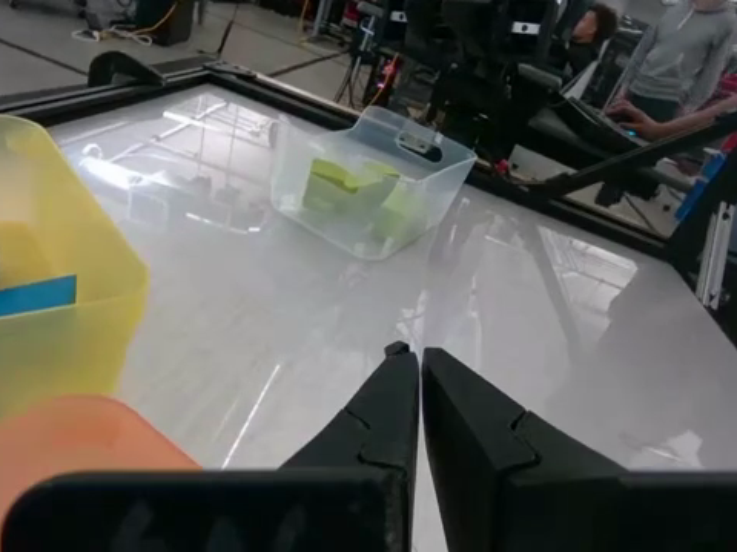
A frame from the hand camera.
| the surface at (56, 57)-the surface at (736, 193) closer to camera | the surface at (736, 193) |
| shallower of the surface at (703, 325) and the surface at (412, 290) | the surface at (412, 290) |
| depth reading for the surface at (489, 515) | 6.3 cm |
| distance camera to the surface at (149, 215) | 42.3 cm |
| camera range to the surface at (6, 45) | 227.9 cm |
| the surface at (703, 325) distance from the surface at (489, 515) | 64.6 cm |
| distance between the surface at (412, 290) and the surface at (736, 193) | 50.7 cm |
